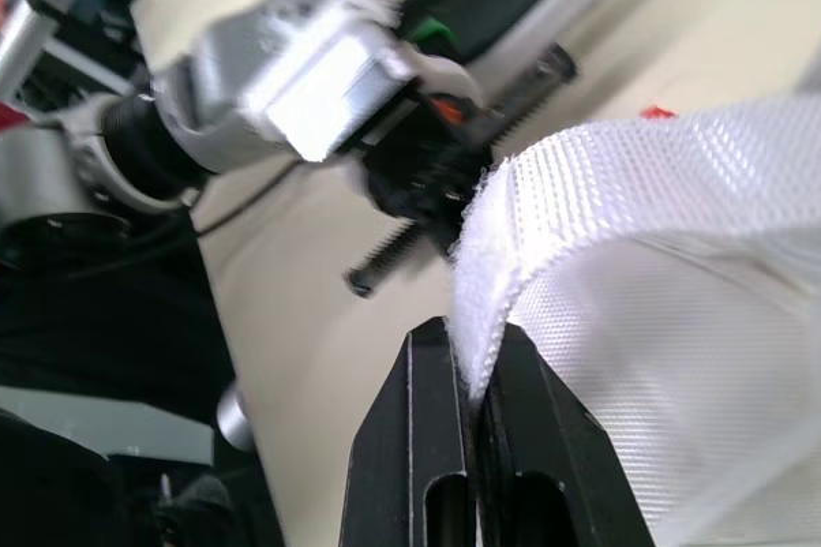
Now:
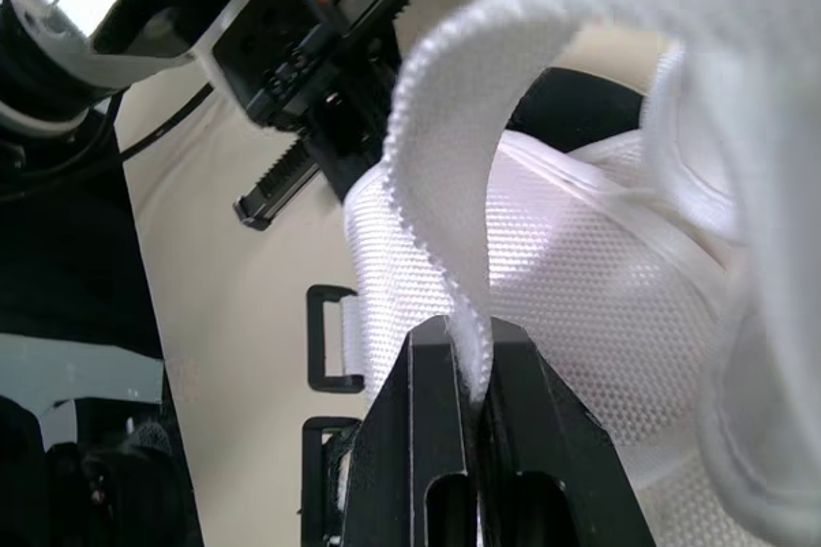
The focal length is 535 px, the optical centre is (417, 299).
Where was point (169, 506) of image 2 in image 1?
out of view
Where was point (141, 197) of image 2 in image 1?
[217, 264]
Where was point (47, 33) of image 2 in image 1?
[185, 129]
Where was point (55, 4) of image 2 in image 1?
[284, 133]
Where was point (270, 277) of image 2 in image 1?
[359, 339]
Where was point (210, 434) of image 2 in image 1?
[299, 484]
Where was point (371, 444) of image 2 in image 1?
on the gripper
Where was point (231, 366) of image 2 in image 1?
[320, 420]
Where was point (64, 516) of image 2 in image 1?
out of view
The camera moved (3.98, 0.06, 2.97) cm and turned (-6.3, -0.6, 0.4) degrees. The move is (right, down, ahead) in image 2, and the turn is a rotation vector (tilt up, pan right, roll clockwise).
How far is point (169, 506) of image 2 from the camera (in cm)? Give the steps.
In image 1: out of view, so can't triangulate
Depth ≈ 33.7 cm
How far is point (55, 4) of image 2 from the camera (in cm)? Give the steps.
In image 1: (284, 133)
Lens distortion: small
With the camera's turn undone = (284, 133) rotated by (6.3, 0.6, -0.4) degrees = (283, 67)
Disparity in x = 283 - 55 = 228 px
Pixels from centre = 283 - 417 = -134 px
Depth = (focal length * move right - pixels from centre * move ahead) / disparity = (535 * 3.98 - (-134) * 2.97) / 228 = (2129.3 - (-397.98)) / 228 = 2527.28 / 228 = 11.1 cm
